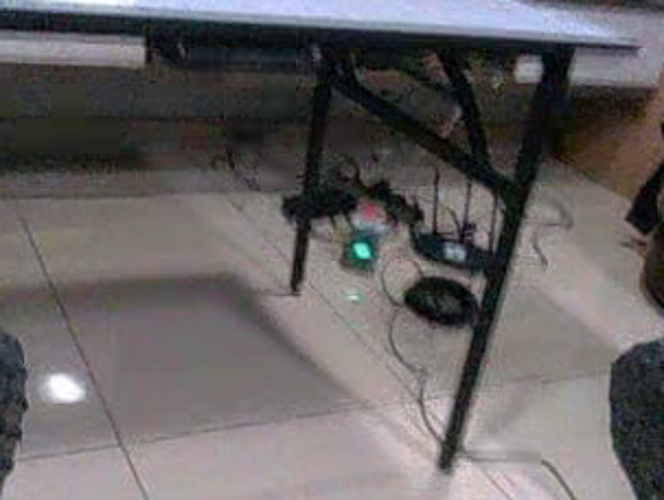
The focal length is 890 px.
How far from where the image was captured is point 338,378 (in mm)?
1520

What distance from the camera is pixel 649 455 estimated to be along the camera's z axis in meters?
0.096

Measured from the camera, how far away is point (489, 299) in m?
1.226

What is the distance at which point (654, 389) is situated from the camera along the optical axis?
0.094 meters

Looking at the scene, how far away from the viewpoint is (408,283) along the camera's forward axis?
6.167 ft

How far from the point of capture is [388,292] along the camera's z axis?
1825mm

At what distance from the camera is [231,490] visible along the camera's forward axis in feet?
4.027

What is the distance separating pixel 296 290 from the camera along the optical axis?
5.778 ft

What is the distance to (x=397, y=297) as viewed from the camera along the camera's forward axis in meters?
1.821
